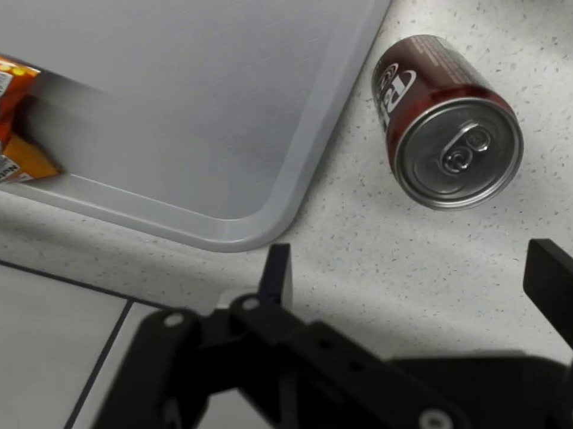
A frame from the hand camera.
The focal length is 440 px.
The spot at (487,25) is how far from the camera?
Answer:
The estimated depth of the spot at (487,25) from the camera is 242 millimetres.
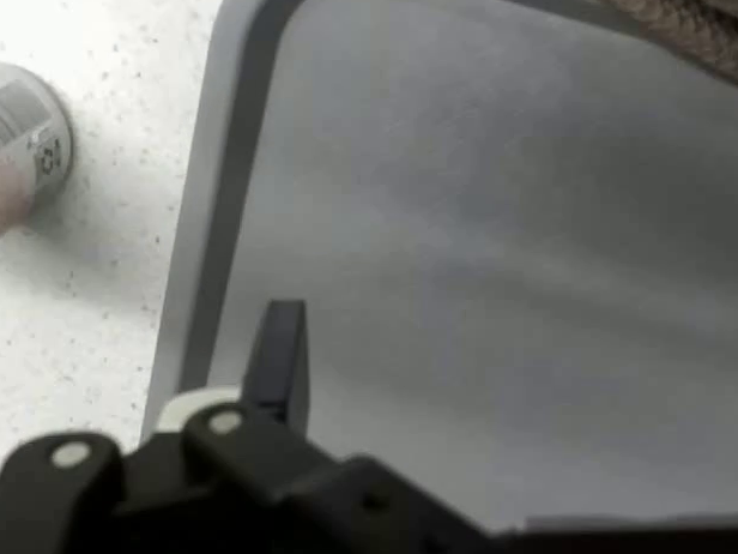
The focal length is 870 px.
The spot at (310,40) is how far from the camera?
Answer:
The estimated depth of the spot at (310,40) from the camera is 296 millimetres.
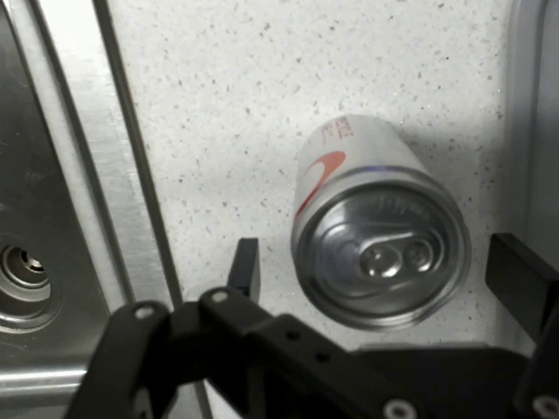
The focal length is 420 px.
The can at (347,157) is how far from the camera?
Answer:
The estimated depth of the can at (347,157) from the camera is 142 millimetres.
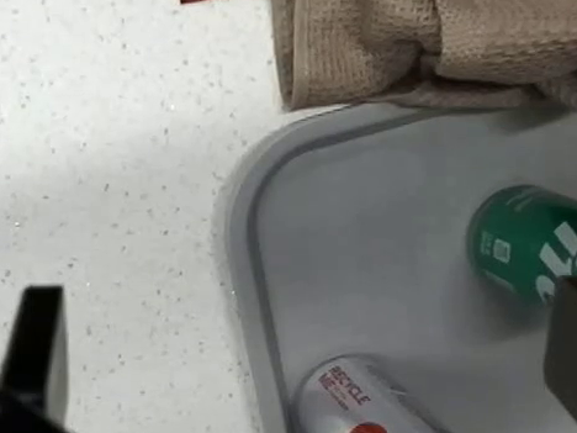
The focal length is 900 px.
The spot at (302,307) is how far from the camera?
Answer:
The estimated depth of the spot at (302,307) from the camera is 491 millimetres.
